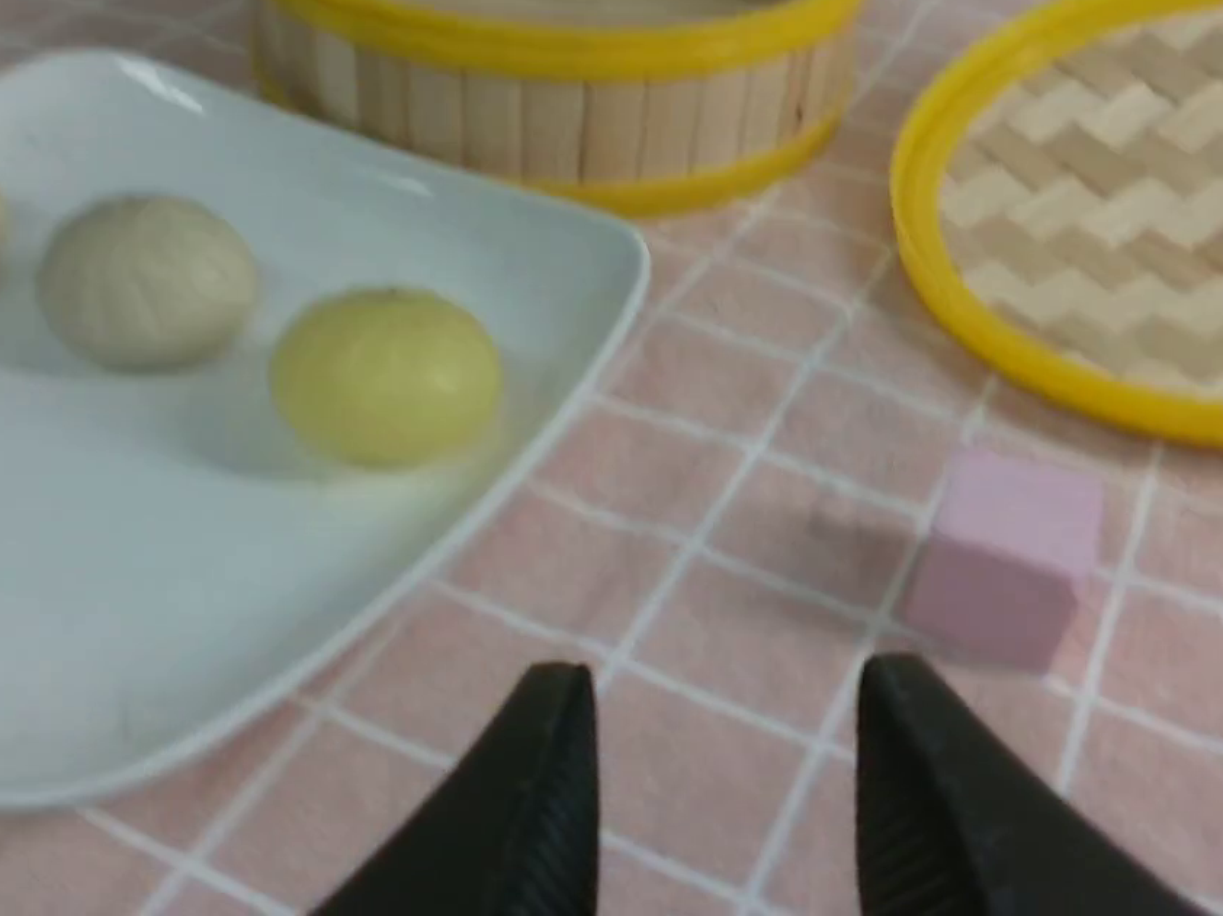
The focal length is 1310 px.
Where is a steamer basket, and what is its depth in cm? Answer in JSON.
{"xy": [517, 79], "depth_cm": 40.0}
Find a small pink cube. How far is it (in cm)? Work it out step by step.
Position in the image: (1014, 540)
Edge pixels: (976, 658), (1040, 462)
Span in pixels = √((1040 − 976)² + (658 − 462)²) = 206 px
True span ≈ 4.7 cm
Depth = focal length × true span / span in pixels = 1310 × 4.7 / 206 = 29.9 cm
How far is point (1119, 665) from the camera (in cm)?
30.2
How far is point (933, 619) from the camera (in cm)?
30.1
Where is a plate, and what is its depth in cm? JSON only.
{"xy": [45, 562], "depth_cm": 29.8}
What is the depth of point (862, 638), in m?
0.30
